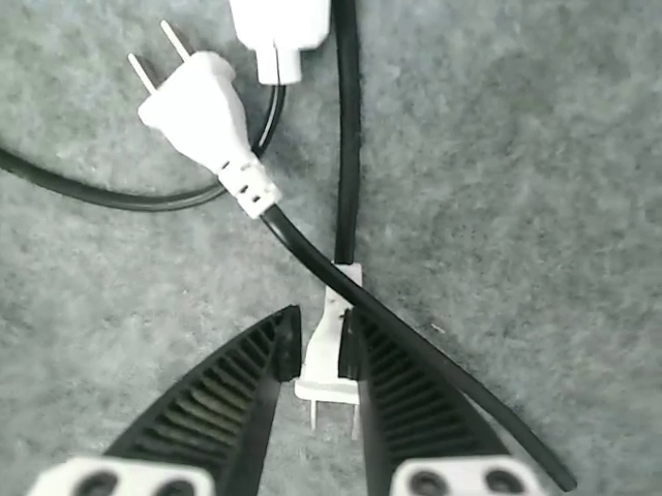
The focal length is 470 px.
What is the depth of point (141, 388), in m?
0.147
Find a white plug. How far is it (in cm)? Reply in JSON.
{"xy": [197, 109], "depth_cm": 10.9}
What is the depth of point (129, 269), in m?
0.137
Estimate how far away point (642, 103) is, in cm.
11.8
